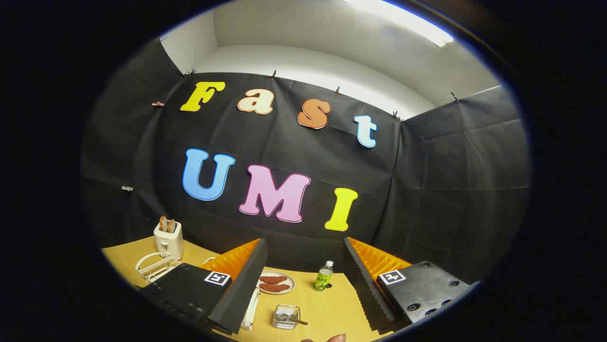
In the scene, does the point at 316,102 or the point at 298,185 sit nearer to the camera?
the point at 298,185

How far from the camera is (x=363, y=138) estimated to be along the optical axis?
97.0 cm

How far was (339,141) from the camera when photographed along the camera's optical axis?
931 millimetres

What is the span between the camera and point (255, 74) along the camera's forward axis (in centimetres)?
85.3

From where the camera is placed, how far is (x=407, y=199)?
0.833 metres

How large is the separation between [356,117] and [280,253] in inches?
43.53

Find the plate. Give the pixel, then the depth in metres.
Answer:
[276, 282], 0.537 metres

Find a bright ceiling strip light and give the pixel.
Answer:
(403,21)

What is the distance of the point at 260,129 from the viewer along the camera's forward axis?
0.822 m

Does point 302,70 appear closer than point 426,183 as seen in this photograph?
No

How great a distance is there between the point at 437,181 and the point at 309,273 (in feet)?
3.108

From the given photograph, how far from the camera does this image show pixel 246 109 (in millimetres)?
821

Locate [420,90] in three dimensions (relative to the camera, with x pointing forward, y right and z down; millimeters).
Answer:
(1493, 1696, -1502)

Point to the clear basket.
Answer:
(286,317)

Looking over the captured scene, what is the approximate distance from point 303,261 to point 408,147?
44.92 inches

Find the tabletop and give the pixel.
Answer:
(327,304)

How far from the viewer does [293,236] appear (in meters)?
0.795

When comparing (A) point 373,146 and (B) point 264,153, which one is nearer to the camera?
(B) point 264,153

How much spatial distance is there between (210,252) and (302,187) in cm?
67.8

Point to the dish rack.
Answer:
[152,267]

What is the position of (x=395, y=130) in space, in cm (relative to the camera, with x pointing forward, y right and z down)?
(105.3, 69.9, -42.8)

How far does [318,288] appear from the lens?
1.679 feet
